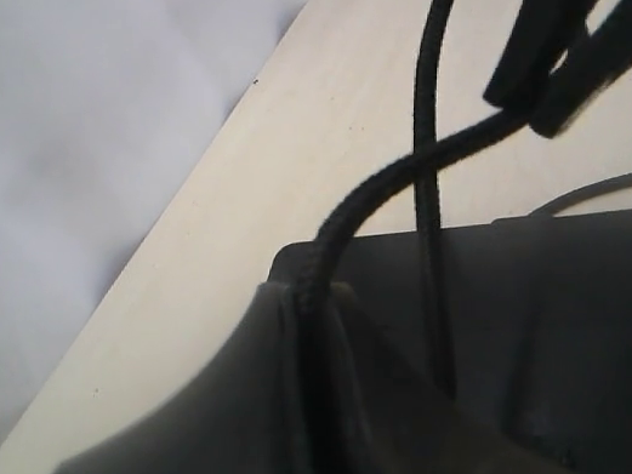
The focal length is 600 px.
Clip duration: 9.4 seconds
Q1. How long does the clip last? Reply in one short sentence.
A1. The clip lasts 9.4 seconds.

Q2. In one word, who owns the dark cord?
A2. Unknown

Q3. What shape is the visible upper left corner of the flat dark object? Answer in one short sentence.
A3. The corner is rounded.

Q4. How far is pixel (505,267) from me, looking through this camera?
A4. 275 millimeters

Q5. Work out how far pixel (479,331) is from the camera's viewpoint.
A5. 259 millimeters

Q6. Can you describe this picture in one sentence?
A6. Dark cords hang in front of a flat dark object with a rounded corner, which rests on a pale surface beside a soft-looking whitish area.

